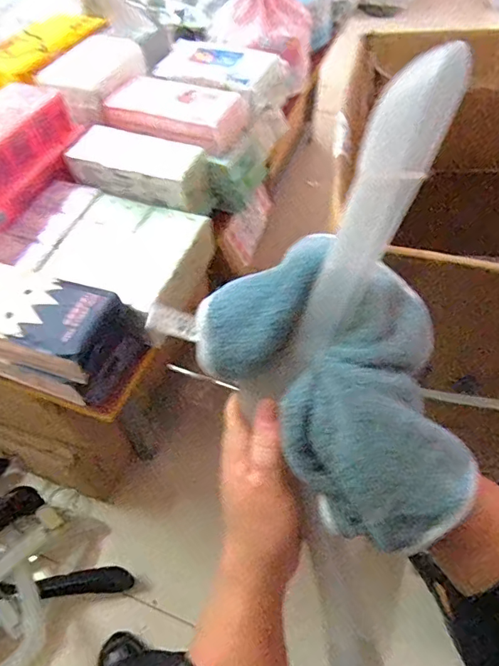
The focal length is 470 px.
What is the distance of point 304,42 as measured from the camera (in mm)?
817

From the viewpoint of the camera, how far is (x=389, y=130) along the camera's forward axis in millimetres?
216

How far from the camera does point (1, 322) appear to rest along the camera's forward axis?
0.459 metres

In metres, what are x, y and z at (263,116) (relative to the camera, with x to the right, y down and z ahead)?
(0.021, -0.327, 0.710)

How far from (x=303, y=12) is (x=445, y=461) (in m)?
0.813

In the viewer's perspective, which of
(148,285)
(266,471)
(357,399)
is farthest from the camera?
(148,285)

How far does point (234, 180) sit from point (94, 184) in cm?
18.1

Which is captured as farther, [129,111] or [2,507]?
[2,507]

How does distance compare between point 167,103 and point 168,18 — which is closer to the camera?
point 167,103

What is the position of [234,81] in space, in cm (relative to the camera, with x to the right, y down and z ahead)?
(-2.0, -34.2, 63.8)

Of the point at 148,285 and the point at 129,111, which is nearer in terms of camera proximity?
the point at 148,285

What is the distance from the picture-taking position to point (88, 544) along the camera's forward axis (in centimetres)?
83.9

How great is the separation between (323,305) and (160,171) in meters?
0.388

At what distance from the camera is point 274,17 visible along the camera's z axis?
2.557 ft

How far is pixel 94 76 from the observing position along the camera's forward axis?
25.32 inches

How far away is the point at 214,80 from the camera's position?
0.643 m

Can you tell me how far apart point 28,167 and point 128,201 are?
12.9cm

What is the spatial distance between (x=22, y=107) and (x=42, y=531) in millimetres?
673

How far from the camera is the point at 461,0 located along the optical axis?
2.179 meters

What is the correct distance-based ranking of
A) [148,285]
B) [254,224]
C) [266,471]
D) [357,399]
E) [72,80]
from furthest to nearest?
[254,224] > [72,80] > [148,285] > [266,471] > [357,399]

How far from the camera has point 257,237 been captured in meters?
1.145

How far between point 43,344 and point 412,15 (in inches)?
98.72

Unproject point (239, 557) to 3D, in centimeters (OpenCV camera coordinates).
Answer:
(-0.7, 14.3, 29.9)
